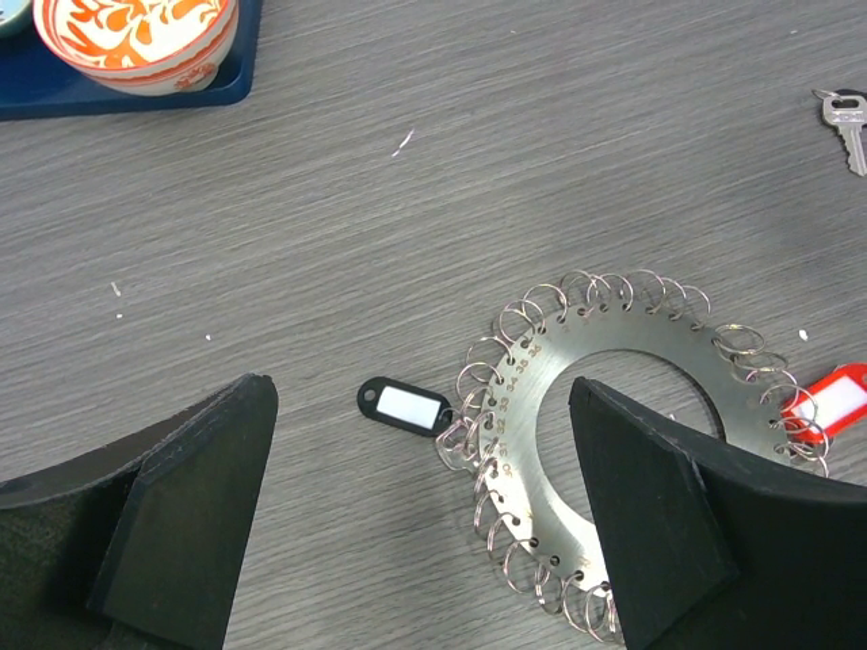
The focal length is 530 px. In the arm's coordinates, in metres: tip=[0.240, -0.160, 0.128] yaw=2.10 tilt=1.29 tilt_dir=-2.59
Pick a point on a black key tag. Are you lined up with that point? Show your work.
Black key tag: at (398, 405)
Spot straight below the gripper: (442, 461)
Error right in the picture ≈ -0.021 m
Error up in the picture ≈ 0.026 m
Picture right, in the arm's axes = (cos(yaw), sin(yaw)) = (cos(2.10), sin(2.10)) = (-0.505, 0.863)
Picture up, in the arm's axes = (-sin(yaw), cos(yaw)) = (-0.863, -0.505)
Move = error right × picture right + error up × picture up = -0.021 × (-0.505, 0.863) + 0.026 × (-0.863, -0.505) = (-0.012, -0.031) m
Target = tip + move = (0.240, -0.160) + (-0.012, -0.031) = (0.228, -0.191) m
Length of the move = √((-0.012)² + (-0.031)²) = 0.033 m
Lined up (within 0.02 m)? 0.033 ≥ 0.02, so no
